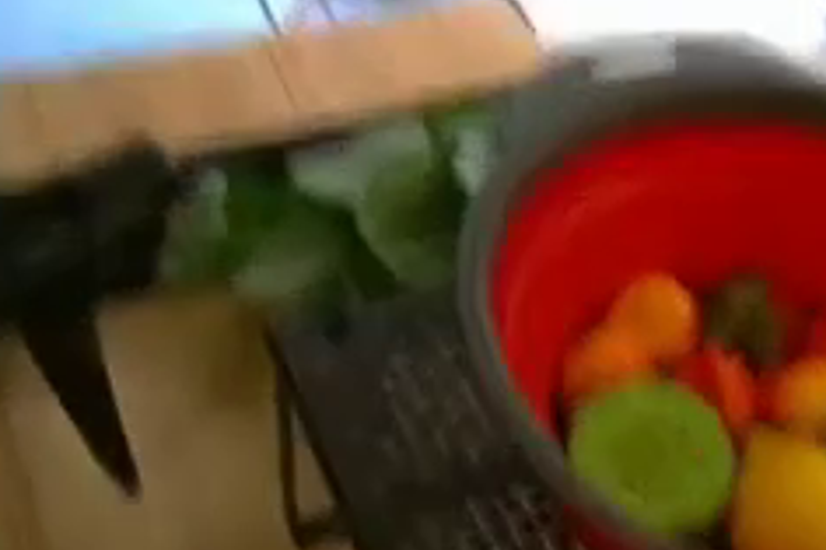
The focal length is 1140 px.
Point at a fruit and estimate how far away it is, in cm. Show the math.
Pixel: (652, 446)
Edges: (596, 396), (723, 512)
Apparent span = √((723 - 596)² + (512 - 396)²) = 172 px
Real span ≈ 5.0 cm
Distance = focal length · real span / apparent span = 1140 · 5.0 / 172 = 33.1 cm
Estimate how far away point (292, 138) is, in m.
0.638
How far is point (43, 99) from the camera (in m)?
0.625
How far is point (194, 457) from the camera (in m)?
0.503
